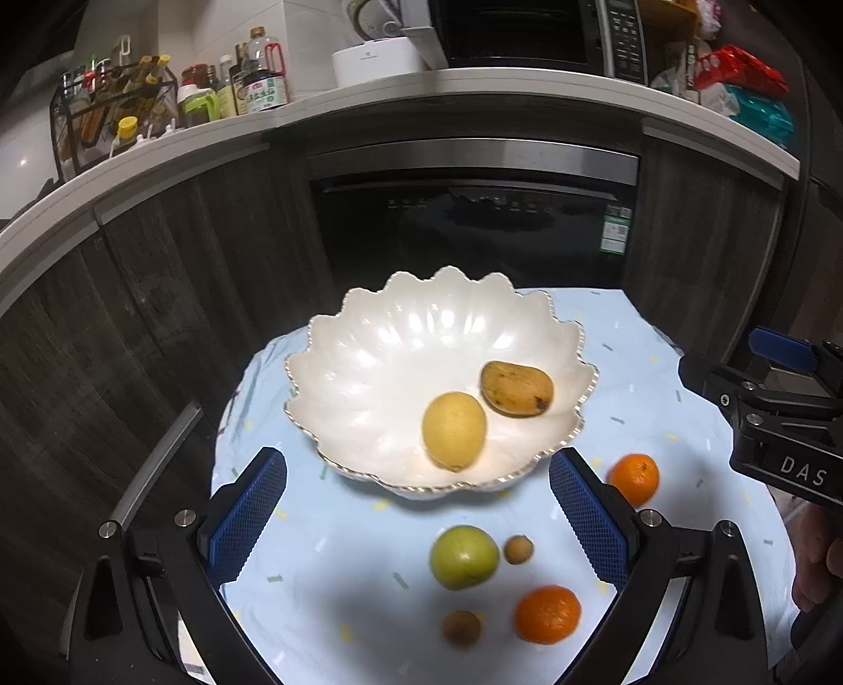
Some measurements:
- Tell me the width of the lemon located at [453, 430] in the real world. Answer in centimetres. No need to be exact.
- About 5 centimetres.
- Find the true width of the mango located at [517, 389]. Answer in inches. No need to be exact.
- Somewhere near 2 inches.
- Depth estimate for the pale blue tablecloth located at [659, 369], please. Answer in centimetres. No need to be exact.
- 31 centimetres or so.
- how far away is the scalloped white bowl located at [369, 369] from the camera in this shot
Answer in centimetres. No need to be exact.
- It's roughly 36 centimetres from the lens.
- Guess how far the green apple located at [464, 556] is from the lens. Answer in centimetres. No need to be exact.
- Roughly 18 centimetres from the viewpoint.
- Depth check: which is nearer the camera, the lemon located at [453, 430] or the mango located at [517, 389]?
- The lemon, by the look of it.
